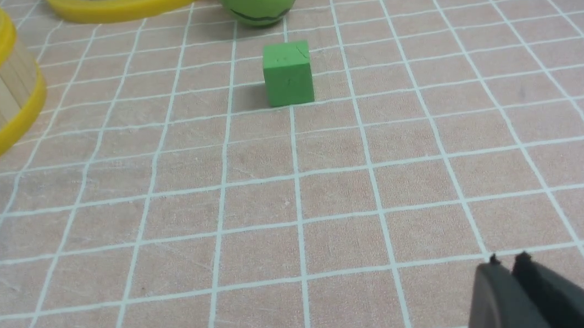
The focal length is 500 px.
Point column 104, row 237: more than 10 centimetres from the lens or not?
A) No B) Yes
B
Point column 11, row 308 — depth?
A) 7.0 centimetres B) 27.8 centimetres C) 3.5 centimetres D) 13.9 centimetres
B
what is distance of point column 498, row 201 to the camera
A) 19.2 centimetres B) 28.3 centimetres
B
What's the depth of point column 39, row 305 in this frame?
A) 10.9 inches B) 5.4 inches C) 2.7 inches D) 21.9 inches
A
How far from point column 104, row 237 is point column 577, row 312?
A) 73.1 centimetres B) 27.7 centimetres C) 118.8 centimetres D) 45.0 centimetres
B
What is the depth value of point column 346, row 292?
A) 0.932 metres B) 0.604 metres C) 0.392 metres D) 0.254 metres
D
